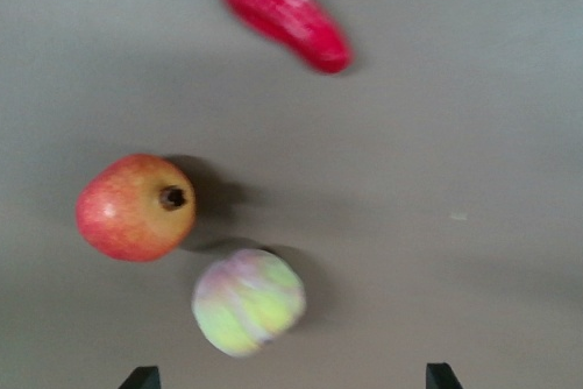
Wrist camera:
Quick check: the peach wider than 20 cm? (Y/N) N
